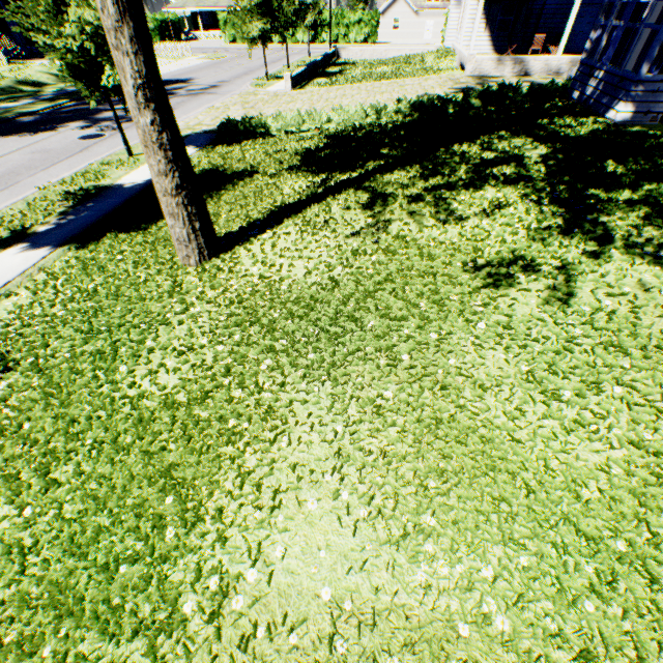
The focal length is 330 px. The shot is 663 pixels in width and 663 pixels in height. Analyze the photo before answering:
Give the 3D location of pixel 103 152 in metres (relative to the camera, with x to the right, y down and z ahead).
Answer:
(-8.95, -7.00, 12.99)

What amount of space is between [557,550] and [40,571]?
4.28 meters

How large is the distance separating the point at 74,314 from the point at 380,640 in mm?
6401

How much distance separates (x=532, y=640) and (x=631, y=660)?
55 cm

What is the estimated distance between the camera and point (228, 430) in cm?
365

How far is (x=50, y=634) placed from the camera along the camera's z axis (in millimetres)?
2510

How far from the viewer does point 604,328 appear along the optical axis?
398 cm

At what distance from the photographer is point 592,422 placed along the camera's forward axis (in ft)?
10.4

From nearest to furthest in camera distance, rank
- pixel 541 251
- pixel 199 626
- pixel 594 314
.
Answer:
pixel 199 626
pixel 594 314
pixel 541 251

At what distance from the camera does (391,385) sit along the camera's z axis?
3.81 meters

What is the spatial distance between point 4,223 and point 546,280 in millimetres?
12303

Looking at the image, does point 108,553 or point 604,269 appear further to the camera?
point 604,269

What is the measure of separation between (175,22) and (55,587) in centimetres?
7752

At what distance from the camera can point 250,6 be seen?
2098 cm

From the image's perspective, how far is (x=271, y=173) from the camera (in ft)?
32.4

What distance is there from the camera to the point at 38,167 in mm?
11875

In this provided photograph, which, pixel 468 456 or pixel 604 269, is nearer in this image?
pixel 468 456

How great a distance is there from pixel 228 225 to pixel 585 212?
7177 mm

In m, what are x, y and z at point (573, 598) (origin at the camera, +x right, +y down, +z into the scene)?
(1.68, 1.85, 2.30)

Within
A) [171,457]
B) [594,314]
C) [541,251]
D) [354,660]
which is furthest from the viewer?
[541,251]

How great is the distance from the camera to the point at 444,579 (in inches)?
97.5

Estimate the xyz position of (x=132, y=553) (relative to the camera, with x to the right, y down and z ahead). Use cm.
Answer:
(-173, 193, 288)

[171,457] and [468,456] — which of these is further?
[171,457]
